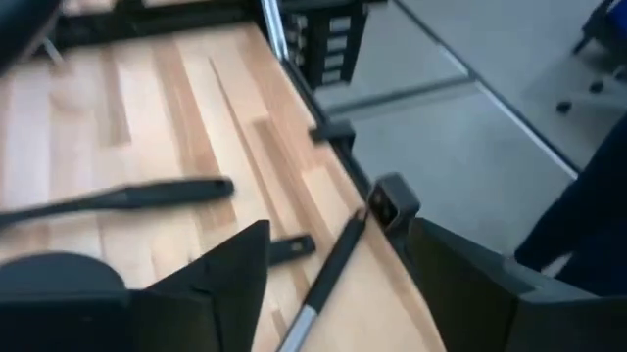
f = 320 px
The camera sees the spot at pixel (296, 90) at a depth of 48 cm.
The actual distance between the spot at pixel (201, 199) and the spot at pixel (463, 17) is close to 262 cm.
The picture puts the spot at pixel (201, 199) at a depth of 34 cm.
